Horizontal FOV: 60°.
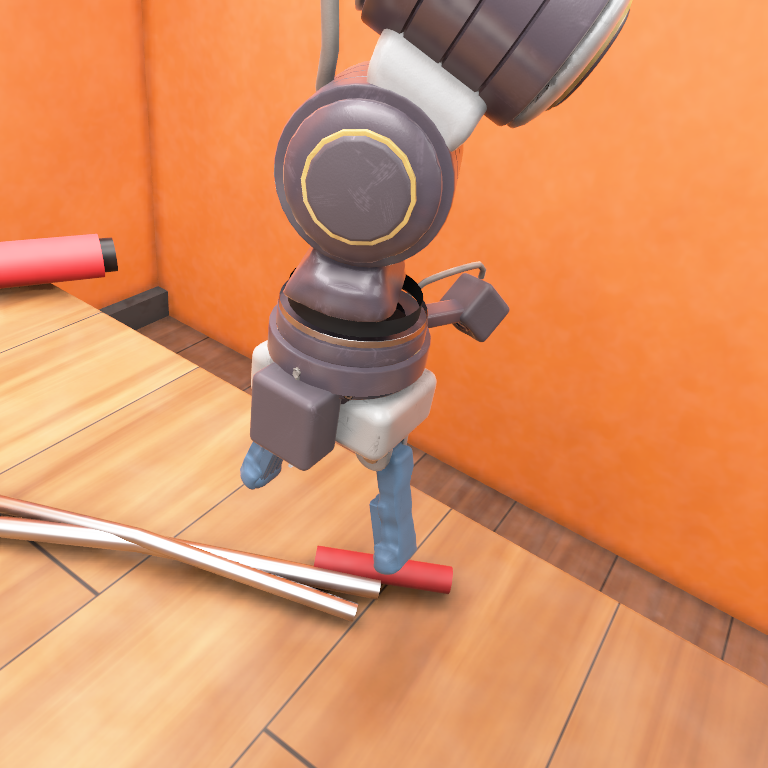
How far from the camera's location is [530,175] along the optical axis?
3.890 ft

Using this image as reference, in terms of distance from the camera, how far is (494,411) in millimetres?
1449

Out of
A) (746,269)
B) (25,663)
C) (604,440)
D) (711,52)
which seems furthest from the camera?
(604,440)

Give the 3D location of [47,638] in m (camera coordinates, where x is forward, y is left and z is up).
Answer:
(0.343, 0.172, -0.130)

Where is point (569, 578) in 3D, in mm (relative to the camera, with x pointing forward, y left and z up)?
(424, -117, -123)

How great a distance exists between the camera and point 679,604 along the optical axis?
1346 mm

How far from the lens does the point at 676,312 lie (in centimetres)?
114.7

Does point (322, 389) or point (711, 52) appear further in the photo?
point (711, 52)

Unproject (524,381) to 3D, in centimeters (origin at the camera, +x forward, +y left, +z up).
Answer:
(137.5, -28.8, 0.5)

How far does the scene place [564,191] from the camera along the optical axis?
1165 mm

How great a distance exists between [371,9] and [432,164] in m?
0.048

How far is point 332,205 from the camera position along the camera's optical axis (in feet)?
0.727

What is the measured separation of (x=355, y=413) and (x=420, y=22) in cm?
14.3

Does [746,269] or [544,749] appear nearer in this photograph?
[544,749]

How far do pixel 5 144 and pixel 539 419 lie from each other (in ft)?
4.083

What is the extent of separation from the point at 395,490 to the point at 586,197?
3.219 feet

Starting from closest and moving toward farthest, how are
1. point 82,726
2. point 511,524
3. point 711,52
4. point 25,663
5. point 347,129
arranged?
point 347,129 < point 82,726 < point 25,663 < point 711,52 < point 511,524

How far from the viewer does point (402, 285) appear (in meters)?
0.280

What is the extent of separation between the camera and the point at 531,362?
1.347 meters

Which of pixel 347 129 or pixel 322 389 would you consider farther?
pixel 322 389

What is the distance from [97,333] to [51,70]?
112.9 cm

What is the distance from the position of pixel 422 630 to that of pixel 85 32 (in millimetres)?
1525

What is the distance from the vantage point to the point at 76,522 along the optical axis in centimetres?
38.3
